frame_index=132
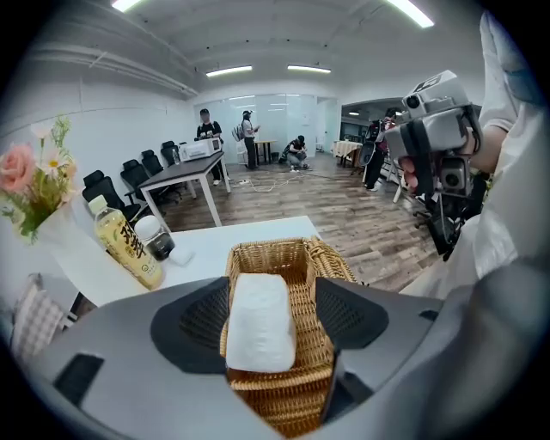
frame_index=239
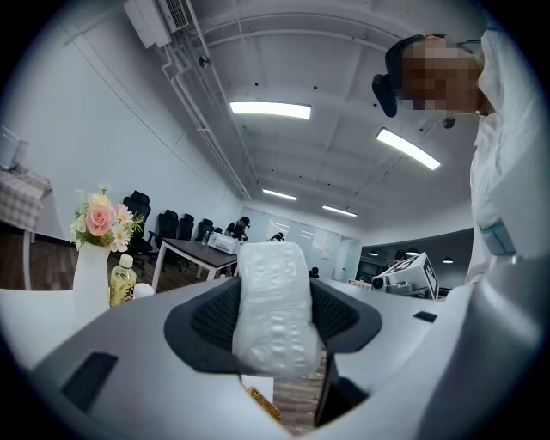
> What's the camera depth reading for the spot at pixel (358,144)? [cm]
It's roughly 236.1 cm from the lens.
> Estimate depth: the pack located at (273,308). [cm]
Its depth is about 8.0 cm.
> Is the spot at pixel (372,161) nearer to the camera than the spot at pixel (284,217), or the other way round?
The spot at pixel (372,161) is closer to the camera.
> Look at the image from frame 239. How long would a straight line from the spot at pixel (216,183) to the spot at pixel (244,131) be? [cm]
Around 169.2 cm.
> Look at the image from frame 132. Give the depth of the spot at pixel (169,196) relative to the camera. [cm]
I'd say 239.4 cm.
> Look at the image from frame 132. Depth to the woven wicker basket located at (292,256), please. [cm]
I'd say 22.9 cm.
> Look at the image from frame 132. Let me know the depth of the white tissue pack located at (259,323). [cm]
Estimated at 10.0 cm.
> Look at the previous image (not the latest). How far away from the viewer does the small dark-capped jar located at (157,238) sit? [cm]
It's roughly 25.3 cm from the lens.
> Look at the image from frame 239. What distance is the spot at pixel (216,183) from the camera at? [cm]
Roughly 363.7 cm from the viewpoint.
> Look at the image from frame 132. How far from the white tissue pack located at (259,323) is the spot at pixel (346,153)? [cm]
It comes to 447.8 cm.
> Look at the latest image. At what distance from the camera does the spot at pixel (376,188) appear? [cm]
Depth: 346.1 cm.
